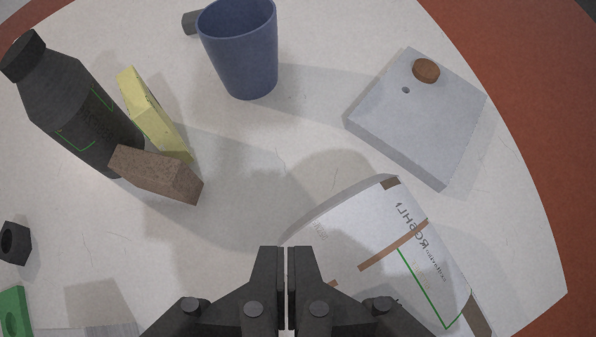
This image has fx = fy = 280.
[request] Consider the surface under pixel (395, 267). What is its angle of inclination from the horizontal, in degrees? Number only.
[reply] 2
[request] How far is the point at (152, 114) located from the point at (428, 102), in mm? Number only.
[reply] 190
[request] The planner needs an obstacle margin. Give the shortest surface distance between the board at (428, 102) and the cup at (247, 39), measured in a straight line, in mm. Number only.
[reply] 66
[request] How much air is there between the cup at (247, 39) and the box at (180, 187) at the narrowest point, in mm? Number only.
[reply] 71
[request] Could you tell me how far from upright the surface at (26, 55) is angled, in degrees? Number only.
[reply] 0
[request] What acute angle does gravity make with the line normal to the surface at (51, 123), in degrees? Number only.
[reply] 90
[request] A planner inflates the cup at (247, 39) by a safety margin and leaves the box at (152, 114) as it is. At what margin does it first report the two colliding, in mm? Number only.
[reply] 47
